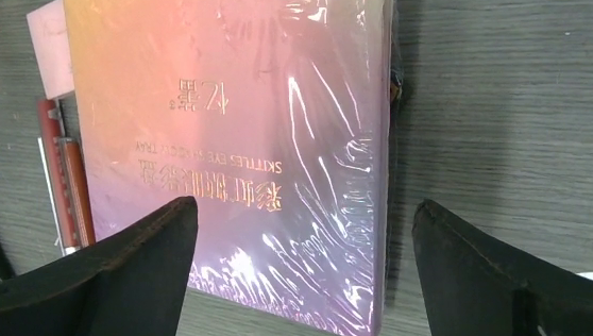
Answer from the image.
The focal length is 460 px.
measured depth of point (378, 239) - 181 millimeters
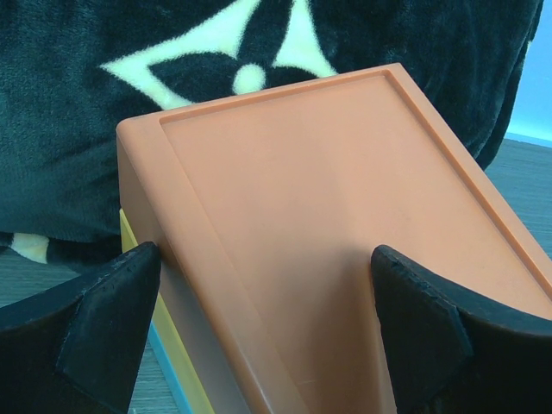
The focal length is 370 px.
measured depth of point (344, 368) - 125 millimeters
